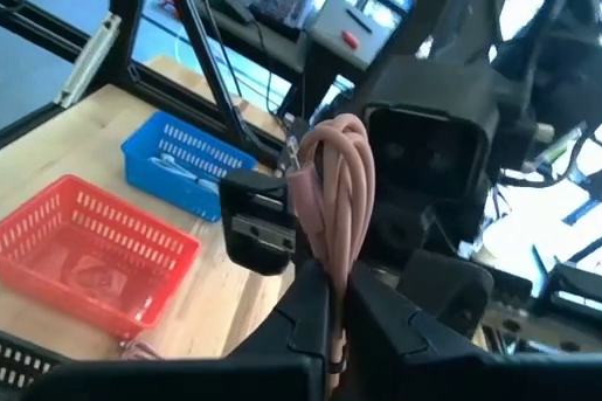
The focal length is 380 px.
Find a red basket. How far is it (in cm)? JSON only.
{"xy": [78, 250], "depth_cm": 38.8}
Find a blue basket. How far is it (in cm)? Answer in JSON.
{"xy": [208, 157], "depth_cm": 55.2}
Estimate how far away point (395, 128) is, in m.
0.15
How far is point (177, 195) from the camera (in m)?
0.48
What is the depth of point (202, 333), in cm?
39.2
